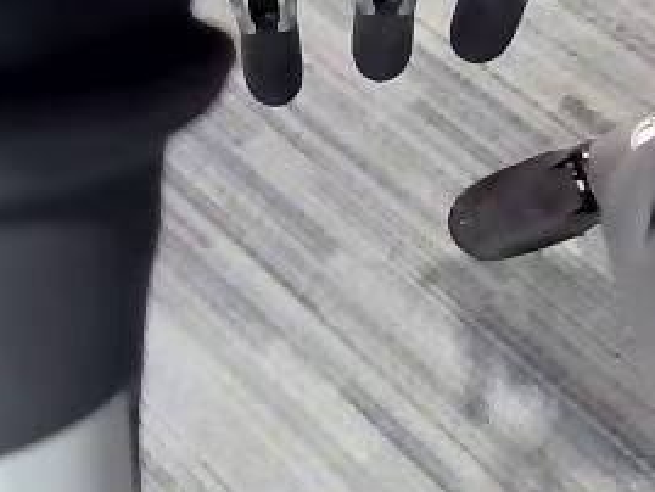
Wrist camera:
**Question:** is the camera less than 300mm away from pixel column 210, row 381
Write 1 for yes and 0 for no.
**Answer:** 0

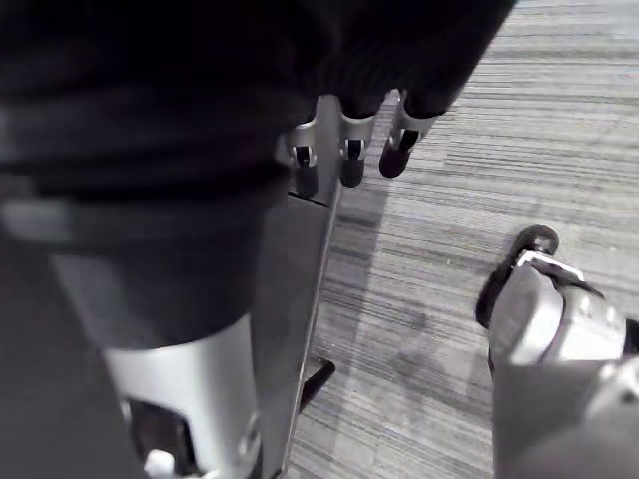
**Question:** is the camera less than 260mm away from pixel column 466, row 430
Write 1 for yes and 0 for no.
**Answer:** 0

